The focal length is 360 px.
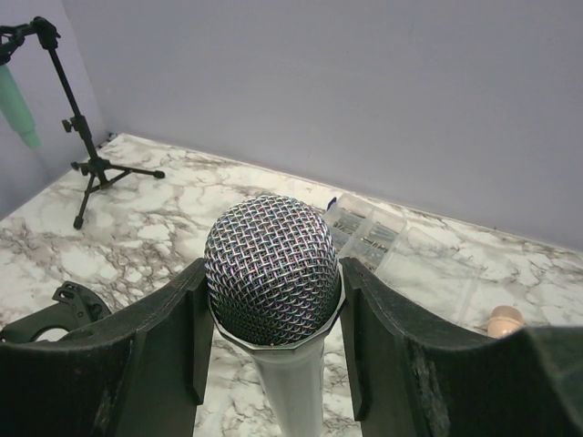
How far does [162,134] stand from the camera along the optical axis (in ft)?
2.75

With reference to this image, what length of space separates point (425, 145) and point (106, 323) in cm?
64.7

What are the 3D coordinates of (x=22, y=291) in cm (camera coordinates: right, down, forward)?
(-41.0, 10.8, 53.3)

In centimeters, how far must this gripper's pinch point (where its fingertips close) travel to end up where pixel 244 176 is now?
63.8

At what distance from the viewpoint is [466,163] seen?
0.64 meters

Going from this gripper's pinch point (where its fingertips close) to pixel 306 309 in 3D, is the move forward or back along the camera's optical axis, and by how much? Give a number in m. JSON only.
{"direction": "back", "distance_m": 0.037}

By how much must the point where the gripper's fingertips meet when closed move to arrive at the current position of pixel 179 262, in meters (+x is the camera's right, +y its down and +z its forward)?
(-0.183, 0.050, 0.443)

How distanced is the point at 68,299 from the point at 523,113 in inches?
25.50

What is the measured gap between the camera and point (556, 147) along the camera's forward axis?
0.57 meters

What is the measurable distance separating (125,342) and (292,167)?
723mm

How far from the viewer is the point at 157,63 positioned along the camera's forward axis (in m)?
0.72

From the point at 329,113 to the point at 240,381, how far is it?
18.78 inches

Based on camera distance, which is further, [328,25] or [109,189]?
[109,189]

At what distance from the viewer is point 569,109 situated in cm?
53.1

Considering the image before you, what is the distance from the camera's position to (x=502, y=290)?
1.942 feet

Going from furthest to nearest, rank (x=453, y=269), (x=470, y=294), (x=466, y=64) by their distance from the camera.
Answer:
(x=453, y=269), (x=470, y=294), (x=466, y=64)

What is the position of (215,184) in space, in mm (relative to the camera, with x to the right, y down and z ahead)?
(-163, -75, 742)

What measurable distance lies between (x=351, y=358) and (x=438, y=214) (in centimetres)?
66.1

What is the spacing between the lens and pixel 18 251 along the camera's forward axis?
23.11 inches

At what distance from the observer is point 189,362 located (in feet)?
0.34

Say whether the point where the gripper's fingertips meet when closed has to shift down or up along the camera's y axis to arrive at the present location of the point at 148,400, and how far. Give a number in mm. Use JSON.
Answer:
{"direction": "down", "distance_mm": 19}

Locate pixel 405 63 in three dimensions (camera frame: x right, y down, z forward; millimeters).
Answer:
(178, -250, 564)

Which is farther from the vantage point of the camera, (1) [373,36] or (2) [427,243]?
(2) [427,243]

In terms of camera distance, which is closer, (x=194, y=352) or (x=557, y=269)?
(x=194, y=352)

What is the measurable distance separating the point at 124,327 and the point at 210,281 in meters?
0.04

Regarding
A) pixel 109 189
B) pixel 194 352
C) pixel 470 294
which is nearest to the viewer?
pixel 194 352

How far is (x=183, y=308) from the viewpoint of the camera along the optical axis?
100 mm
